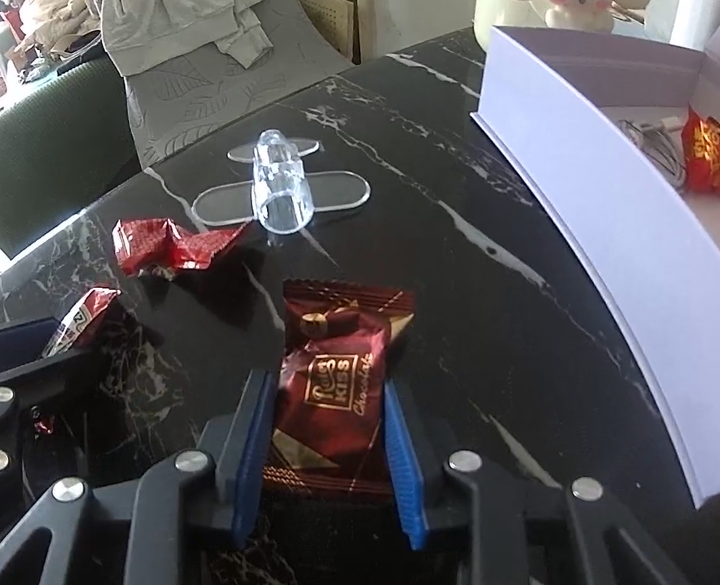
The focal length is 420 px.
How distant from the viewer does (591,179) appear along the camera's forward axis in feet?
0.463

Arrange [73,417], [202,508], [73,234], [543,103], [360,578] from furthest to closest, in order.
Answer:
[73,234] → [543,103] → [73,417] → [360,578] → [202,508]

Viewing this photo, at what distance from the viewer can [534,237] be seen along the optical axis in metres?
0.169

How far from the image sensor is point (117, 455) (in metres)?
0.118

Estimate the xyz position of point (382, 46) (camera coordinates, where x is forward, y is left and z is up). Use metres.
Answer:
(0.786, -0.059, 0.529)

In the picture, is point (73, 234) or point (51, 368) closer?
point (51, 368)

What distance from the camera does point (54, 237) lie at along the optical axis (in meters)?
0.177

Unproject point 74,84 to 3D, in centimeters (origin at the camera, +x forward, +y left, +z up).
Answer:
(61.6, 57.3, 42.0)

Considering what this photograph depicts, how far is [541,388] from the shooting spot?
0.132 m

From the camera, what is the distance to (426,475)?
0.077 m

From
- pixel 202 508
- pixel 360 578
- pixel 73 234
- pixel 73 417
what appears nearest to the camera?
pixel 202 508

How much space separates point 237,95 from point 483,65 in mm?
573

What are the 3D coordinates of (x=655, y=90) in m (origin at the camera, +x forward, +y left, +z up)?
(0.220, -0.221, 0.142)

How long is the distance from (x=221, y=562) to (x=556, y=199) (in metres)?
0.190

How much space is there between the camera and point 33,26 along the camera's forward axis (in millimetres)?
1116

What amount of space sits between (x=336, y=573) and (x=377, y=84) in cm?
25.7

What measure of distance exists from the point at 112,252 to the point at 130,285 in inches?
1.00

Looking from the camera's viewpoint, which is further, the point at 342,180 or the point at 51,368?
the point at 342,180

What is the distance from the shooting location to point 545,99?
0.151 meters

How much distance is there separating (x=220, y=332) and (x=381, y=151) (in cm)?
12.0

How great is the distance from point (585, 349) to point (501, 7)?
21.6 centimetres

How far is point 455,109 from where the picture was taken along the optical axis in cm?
22.4

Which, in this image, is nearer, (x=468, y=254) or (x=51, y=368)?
(x=51, y=368)
